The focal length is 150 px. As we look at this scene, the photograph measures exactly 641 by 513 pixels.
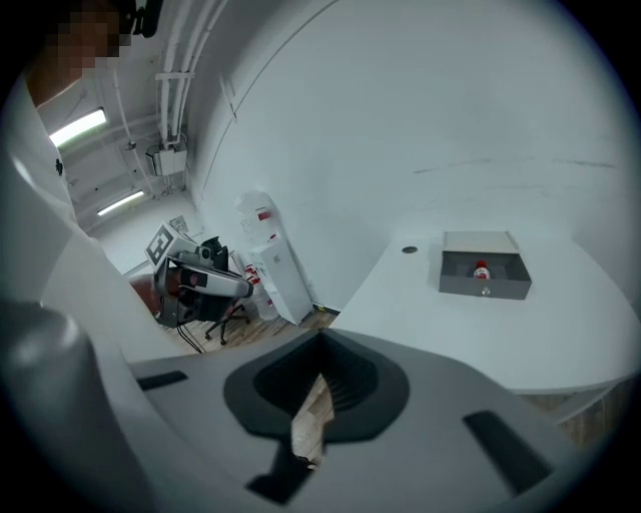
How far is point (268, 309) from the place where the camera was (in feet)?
4.77

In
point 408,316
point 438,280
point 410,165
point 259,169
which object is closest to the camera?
point 408,316

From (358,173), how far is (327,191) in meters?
0.20

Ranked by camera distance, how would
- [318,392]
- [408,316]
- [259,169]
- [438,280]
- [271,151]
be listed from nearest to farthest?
[408,316]
[438,280]
[318,392]
[271,151]
[259,169]

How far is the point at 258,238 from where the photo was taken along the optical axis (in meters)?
1.11

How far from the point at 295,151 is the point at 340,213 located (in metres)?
0.44

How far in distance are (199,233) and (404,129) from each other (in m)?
4.64

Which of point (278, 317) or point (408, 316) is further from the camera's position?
point (278, 317)

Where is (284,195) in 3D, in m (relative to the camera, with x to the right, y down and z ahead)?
(-0.249, -0.406, 0.976)

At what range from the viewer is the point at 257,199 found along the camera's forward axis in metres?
1.07

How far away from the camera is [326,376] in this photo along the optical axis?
3.73 inches

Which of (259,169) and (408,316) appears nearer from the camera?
(408,316)

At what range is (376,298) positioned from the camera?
39.1 cm

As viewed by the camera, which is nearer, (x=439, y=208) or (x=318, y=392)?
(x=439, y=208)

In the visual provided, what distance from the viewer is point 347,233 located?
825 mm

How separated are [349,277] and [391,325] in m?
0.69

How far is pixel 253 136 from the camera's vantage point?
87.6 centimetres

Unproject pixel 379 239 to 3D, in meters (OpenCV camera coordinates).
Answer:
(0.286, -0.077, 0.723)

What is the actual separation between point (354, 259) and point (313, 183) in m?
0.49

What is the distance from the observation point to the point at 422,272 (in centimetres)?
41.0

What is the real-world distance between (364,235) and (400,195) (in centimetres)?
27.0

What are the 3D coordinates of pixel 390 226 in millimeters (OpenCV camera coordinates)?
(315, -131, 655)

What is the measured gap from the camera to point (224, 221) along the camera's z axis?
2.00 m
